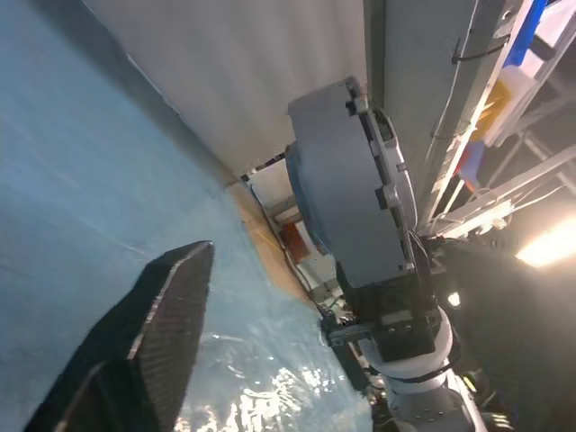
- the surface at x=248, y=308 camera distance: 45.4 cm
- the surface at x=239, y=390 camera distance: 29.8 cm
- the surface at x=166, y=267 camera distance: 7.7 cm
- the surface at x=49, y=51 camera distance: 32.4 cm
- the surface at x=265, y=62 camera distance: 72.6 cm
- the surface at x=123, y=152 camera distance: 35.6 cm
